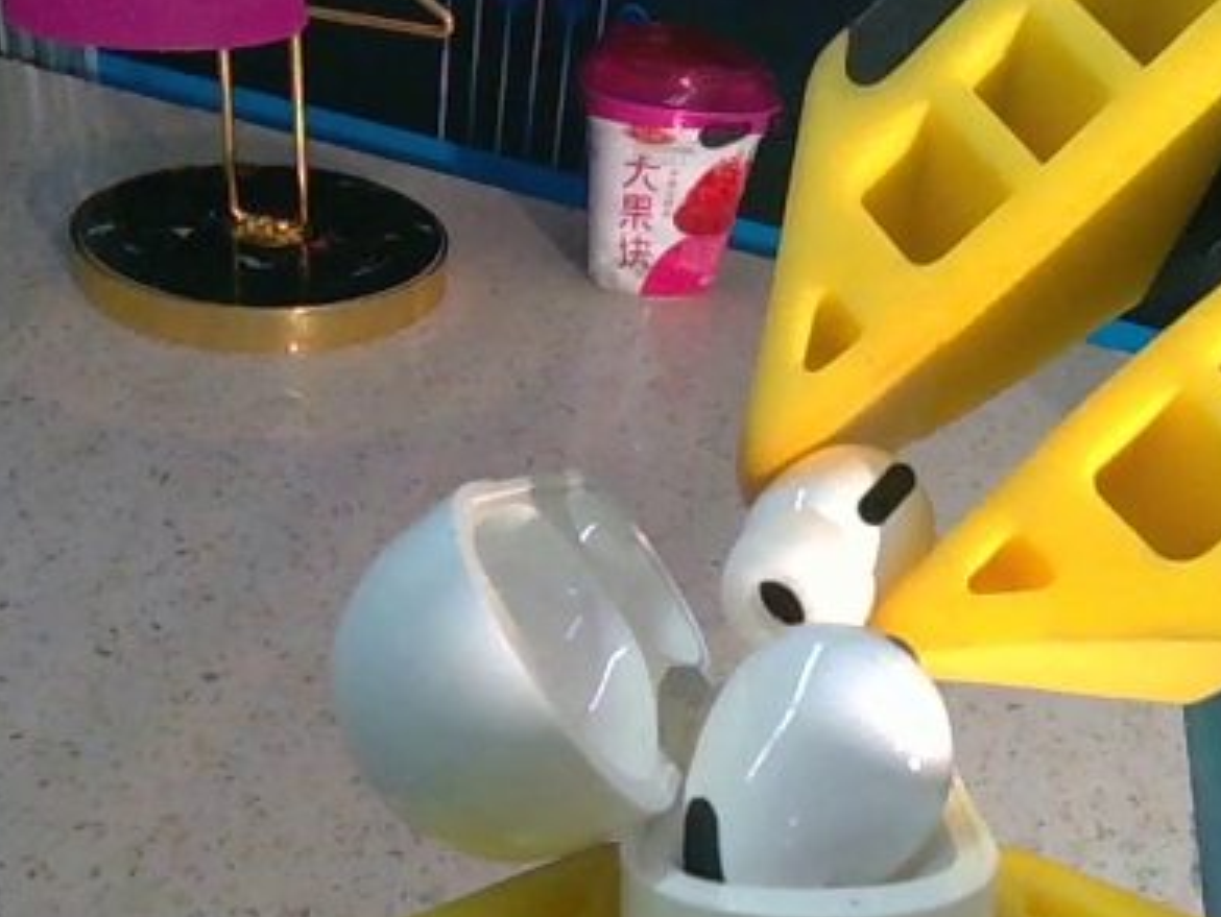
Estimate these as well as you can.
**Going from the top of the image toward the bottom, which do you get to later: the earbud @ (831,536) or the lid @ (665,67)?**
The earbud.

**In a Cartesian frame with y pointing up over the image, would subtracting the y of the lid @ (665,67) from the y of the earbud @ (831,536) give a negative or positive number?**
Negative.

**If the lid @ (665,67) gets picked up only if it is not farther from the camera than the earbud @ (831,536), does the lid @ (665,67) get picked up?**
No.

